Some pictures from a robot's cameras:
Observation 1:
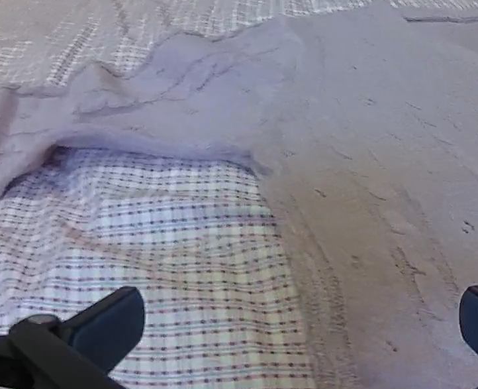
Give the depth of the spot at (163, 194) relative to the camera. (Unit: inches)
12.3 in
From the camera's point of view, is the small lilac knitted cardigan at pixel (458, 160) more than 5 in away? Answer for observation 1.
yes
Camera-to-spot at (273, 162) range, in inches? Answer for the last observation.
12.6 in
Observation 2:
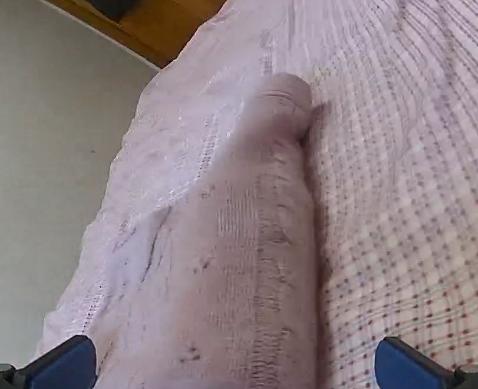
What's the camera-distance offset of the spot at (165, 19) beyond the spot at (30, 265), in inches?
55.3 in
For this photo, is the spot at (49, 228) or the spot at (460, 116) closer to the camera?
the spot at (460, 116)
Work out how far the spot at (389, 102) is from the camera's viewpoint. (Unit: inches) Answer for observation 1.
14.6 in
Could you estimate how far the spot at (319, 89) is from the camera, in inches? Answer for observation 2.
16.4 in
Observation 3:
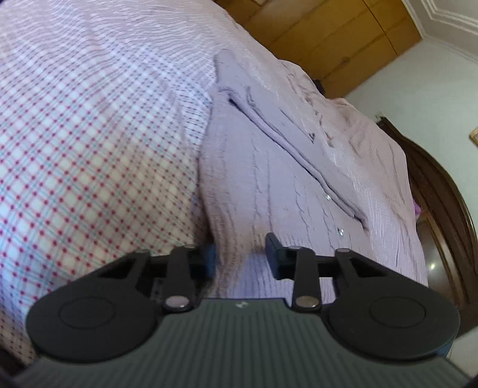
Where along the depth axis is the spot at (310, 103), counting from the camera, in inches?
46.3 in
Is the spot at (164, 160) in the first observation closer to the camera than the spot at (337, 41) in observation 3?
yes
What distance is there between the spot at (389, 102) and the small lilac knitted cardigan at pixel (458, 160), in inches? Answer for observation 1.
3.4 in
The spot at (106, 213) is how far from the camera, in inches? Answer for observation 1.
11.9 in
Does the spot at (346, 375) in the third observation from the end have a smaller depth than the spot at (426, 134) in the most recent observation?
yes
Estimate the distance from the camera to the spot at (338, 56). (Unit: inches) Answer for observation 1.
17.1 in
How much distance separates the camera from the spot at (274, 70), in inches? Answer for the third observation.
34.2 in
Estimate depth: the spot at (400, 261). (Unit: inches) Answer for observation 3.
28.5 in
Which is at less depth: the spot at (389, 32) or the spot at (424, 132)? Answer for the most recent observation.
the spot at (424, 132)
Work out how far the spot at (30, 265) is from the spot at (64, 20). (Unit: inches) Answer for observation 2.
99.9 in
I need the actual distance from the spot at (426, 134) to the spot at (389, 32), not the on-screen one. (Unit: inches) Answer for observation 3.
72.8 in
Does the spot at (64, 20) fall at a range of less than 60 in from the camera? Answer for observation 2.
no
